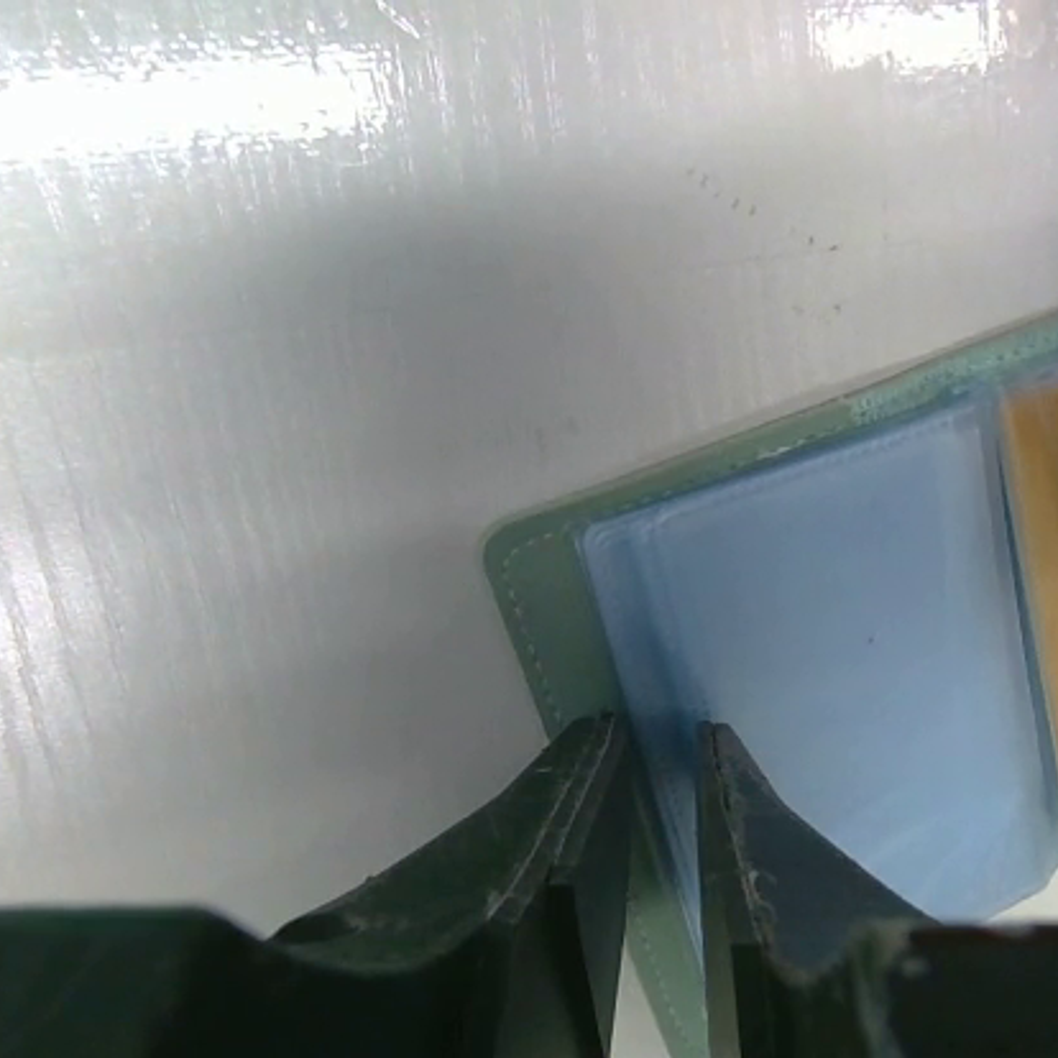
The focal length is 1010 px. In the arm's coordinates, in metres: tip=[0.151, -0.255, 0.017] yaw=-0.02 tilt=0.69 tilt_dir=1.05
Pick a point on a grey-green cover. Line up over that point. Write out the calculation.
Grey-green cover: pixel (532, 560)
Spot straight below the gripper: (627, 718)
Error right in the picture ≈ -0.013 m
Error up in the picture ≈ 0.025 m
Picture right, in the arm's axes = (cos(yaw), sin(yaw)) = (cos(-0.02), sin(-0.02)) = (1.000, -0.020)
Picture up, in the arm's axes = (-sin(yaw), cos(yaw)) = (0.020, 1.000)
Move = error right × picture right + error up × picture up = -0.013 × (1.000, -0.020) + 0.025 × (0.020, 1.000) = (-0.012, 0.025) m
New position = tip + move = (0.151, -0.255) + (-0.012, 0.025) = (0.139, -0.230) m
Length of the move = √((-0.012)² + 0.025²) = 0.028 m
Already lined up (within 0.02 m)? 0.028 ≥ 0.02, so no
